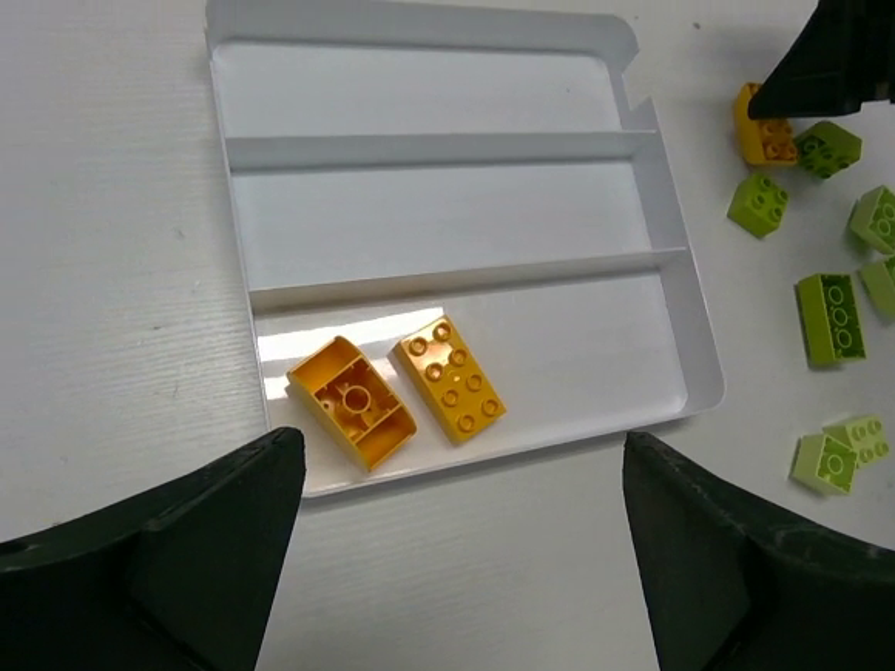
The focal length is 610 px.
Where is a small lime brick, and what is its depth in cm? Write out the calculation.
Location: (759, 204)
Edges: (743, 228), (775, 184)
Apparent span = √((775 − 743)² + (228 − 184)²) = 54 px
Real span ≈ 3.6 cm
Depth = focal length × real span ÷ apparent span = 610 × 3.6 ÷ 54 = 40.7 cm
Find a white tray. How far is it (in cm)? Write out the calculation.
Location: (434, 161)
Edges: (241, 253), (667, 161)
Apparent span = √((667 − 241)² + (253 − 161)²) = 436 px
Real span ≈ 26.9 cm
Depth = focal length × real span ÷ apparent span = 610 × 26.9 ÷ 436 = 37.6 cm
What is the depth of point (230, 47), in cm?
33.9
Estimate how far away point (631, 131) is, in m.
0.391
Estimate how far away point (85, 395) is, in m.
0.289
